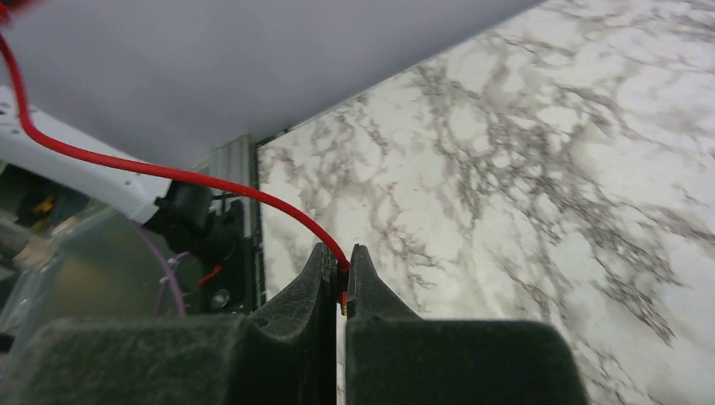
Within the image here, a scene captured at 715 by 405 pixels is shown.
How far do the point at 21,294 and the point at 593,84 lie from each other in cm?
110.2

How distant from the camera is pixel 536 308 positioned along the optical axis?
0.357 meters

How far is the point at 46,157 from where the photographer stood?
1.244 feet

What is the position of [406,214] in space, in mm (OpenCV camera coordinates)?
(63, 13, 488)

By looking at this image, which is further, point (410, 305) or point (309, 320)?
point (410, 305)

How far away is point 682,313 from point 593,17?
0.479 meters

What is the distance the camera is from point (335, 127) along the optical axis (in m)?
0.667

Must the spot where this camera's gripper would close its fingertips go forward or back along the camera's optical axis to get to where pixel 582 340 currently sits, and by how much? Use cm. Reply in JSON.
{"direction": "forward", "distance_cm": 17.8}

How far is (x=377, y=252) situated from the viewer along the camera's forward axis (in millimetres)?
471

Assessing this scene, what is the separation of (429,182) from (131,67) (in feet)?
1.792

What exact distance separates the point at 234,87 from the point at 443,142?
0.412 meters

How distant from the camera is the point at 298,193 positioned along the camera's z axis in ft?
1.968

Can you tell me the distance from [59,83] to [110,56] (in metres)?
0.106

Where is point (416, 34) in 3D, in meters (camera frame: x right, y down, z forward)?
(0.108, -0.325, 0.694)

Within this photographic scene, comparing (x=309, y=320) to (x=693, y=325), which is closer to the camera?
(x=309, y=320)

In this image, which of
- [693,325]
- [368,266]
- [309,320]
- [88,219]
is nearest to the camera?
[309,320]

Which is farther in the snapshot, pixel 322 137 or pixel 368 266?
pixel 322 137

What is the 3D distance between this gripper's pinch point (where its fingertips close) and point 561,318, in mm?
291

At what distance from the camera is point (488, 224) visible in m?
0.432

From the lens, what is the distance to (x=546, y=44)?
0.576 meters

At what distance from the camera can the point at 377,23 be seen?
2.175ft

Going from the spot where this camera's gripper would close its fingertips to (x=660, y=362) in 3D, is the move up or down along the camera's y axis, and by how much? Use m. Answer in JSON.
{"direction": "down", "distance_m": 0.111}

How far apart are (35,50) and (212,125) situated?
284mm

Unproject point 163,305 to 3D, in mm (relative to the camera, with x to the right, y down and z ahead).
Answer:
(-306, 156, 565)

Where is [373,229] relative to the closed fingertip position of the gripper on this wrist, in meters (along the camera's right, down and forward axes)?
(0.023, 0.015, 0.345)

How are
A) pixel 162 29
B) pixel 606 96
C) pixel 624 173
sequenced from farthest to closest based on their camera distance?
pixel 162 29 → pixel 606 96 → pixel 624 173

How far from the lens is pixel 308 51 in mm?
672
